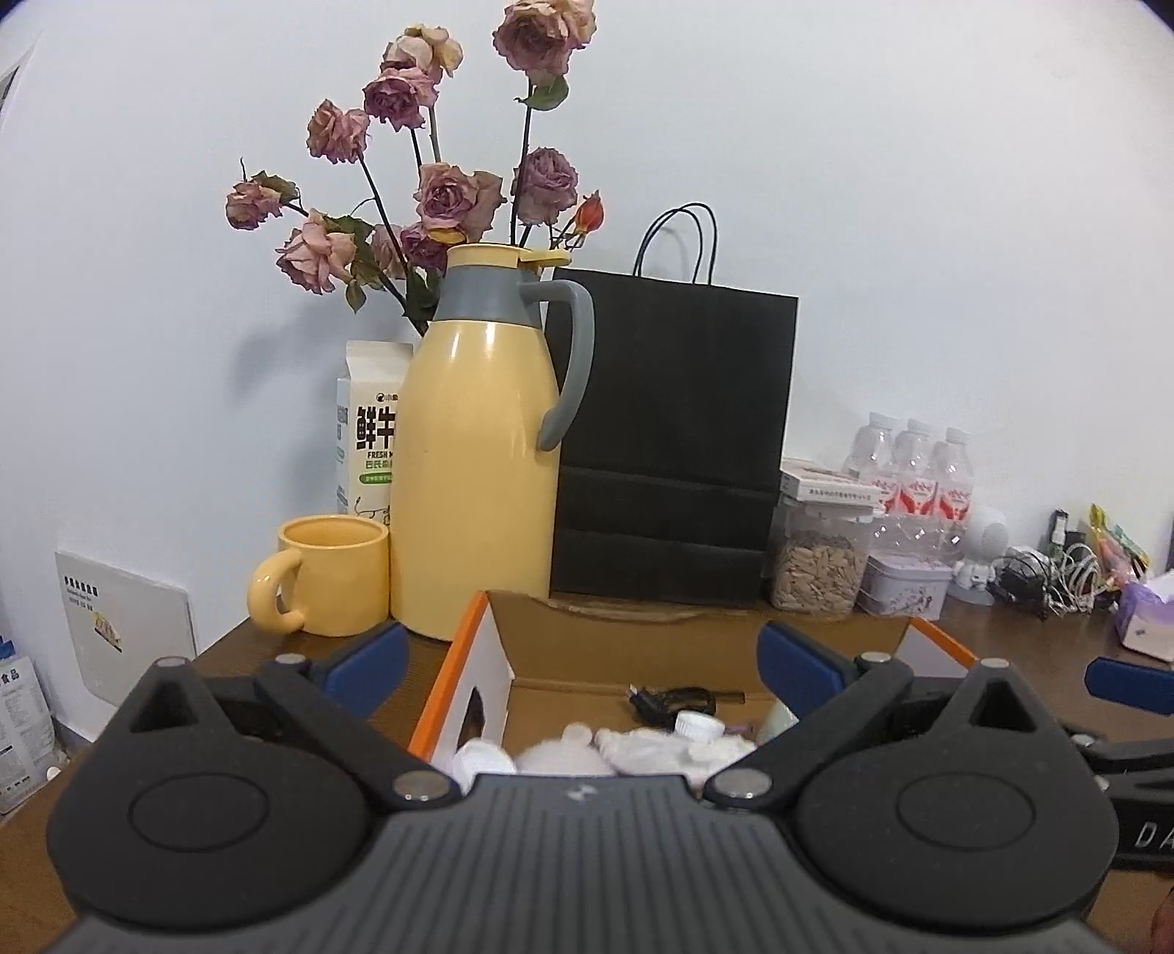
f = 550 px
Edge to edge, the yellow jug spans 0.130 meters.
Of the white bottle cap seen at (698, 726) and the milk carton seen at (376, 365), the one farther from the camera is the milk carton.
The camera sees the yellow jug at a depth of 0.396 meters.
